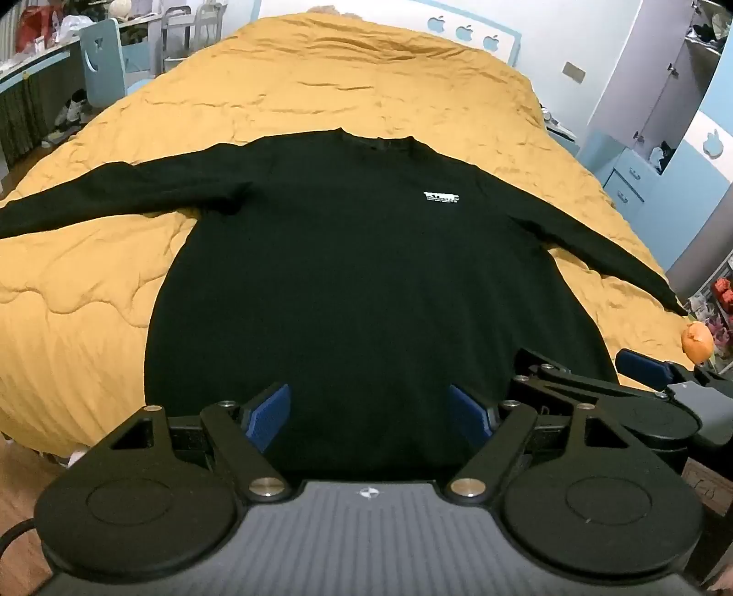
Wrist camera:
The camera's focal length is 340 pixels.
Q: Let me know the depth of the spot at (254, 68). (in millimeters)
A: 1022 mm
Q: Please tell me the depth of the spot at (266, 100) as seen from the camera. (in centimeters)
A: 81.5 cm
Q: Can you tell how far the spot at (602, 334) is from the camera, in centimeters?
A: 39.5 cm
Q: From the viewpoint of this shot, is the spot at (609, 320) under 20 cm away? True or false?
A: false
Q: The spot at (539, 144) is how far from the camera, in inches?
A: 41.5 in
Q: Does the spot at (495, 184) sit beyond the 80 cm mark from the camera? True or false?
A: false
